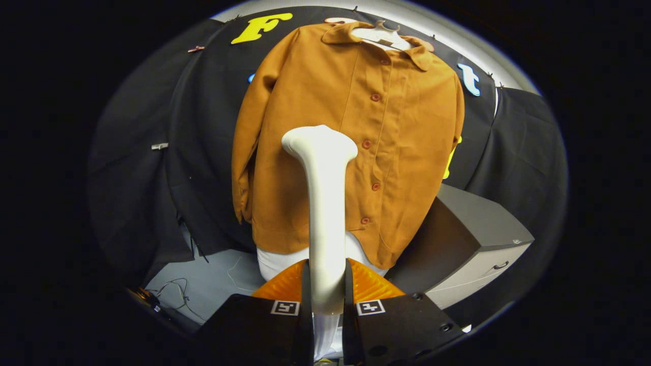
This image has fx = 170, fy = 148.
Need depth of the shirt near column 351, row 132 from the camera. Measure in m. Answer: 0.266 meters.
Quick check: how far is the steamer near column 325, row 203 from the pale floor near column 213, row 279? Measure in m. Answer: 1.461 meters.
Tell me how far it is between the white cloth near column 269, row 264 and the shirt near column 351, row 132. Measure in m. Answer: 0.373 meters.
Camera-to-pale floor near column 213, row 279 range? Measure in m. Answer: 0.901 meters.
